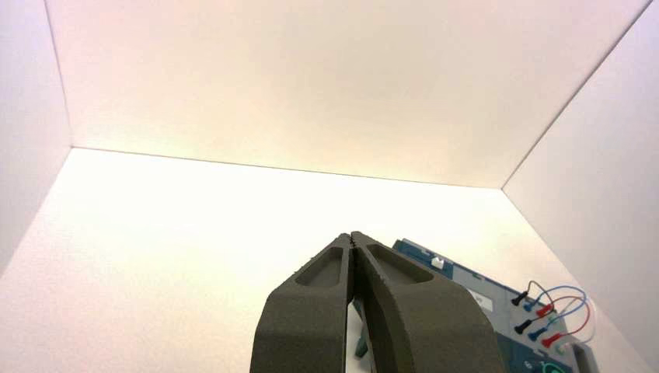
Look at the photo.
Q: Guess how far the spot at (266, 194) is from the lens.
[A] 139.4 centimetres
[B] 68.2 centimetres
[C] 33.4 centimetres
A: B
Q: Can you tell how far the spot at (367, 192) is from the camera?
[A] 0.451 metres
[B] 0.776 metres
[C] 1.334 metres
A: B
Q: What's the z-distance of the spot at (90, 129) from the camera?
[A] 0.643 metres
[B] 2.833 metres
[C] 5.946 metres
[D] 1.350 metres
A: A
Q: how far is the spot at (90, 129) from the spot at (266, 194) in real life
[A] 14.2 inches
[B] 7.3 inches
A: A
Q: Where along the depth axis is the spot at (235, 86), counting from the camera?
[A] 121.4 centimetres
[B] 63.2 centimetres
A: B
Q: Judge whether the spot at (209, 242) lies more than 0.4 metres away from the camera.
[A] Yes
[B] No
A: A
